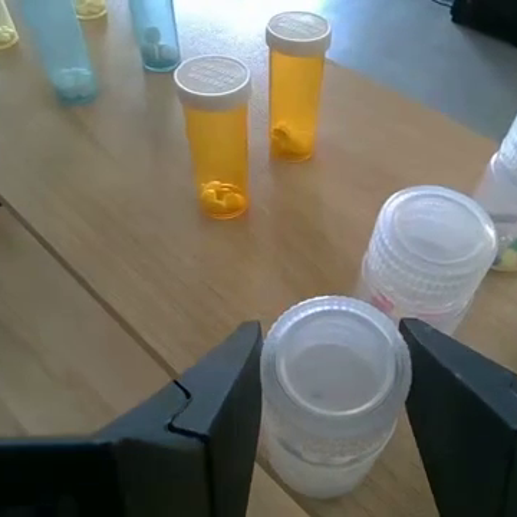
Q: In a top-bottom mirrored copy of this photo, which side shows the pale blue bottle at pixel (x=58, y=38), right or left?
A: Left
Q: Which way, left or right, should a helper shove the pale blue bottle at pixel (x=58, y=38), as seen by the camera, so the gap between it and the gripper grows?
A: Left
Q: If a plate must go to the left of both the yellow-orange bottle at pixel (x=211, y=76) and the white cap at pixel (x=297, y=29) in the image, which one must it go beside, the white cap at pixel (x=297, y=29) or the yellow-orange bottle at pixel (x=211, y=76)?
A: The yellow-orange bottle
